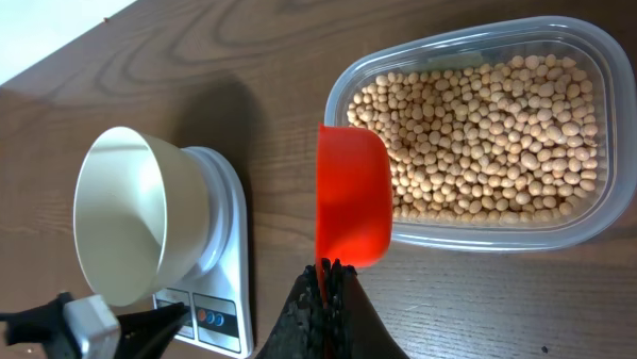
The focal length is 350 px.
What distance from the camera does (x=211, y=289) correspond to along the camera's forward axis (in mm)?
366

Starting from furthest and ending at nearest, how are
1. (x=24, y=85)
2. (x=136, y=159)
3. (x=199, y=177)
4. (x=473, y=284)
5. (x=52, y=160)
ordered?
(x=24, y=85)
(x=52, y=160)
(x=136, y=159)
(x=199, y=177)
(x=473, y=284)

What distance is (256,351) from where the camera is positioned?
0.357 metres

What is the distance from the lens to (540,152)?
18.5cm

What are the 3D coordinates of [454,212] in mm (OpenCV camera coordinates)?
(80, 19, 203)

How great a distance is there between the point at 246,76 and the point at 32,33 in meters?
0.495

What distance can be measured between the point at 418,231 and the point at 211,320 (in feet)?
0.880

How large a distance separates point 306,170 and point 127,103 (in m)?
0.344

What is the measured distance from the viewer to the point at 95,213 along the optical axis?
0.375 m

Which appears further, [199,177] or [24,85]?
[24,85]

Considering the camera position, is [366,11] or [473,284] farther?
[366,11]

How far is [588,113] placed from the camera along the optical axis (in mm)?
172

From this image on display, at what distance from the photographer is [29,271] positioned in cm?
69.4

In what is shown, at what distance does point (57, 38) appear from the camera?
0.613 meters

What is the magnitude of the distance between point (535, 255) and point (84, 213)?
0.421 meters

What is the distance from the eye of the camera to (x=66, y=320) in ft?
0.805

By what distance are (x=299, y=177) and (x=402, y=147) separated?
135 mm

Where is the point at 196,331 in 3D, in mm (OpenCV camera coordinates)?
(-138, 171, 388)

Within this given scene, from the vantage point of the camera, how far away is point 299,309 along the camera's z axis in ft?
0.255

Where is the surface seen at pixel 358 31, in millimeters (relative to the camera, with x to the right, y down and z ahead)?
(36, -131, 304)

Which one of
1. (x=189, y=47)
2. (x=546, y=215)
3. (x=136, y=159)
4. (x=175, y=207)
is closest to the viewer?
(x=546, y=215)

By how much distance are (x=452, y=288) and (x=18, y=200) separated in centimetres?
89.2

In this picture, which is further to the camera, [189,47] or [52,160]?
[52,160]
